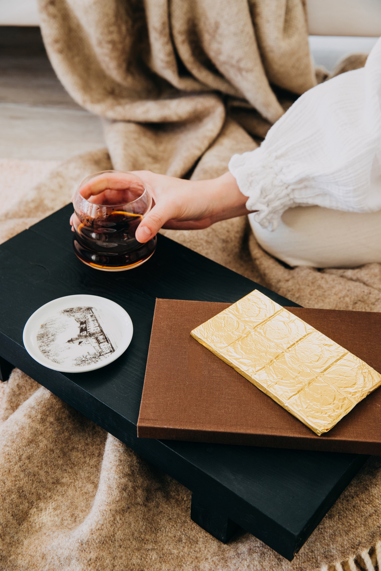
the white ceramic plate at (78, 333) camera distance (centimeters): 67
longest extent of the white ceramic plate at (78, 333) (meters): 0.12
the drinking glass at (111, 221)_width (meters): 0.08
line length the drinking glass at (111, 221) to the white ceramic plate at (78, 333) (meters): 0.13
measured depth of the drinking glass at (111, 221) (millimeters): 701
